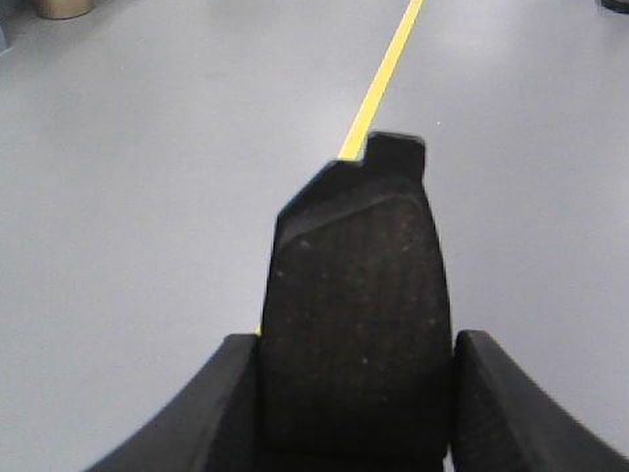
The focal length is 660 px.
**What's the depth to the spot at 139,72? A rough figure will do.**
about 2.4 m

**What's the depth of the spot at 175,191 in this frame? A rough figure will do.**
about 1.9 m

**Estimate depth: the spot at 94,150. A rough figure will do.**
about 2.0 m

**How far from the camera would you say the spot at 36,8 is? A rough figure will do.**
about 2.9 m

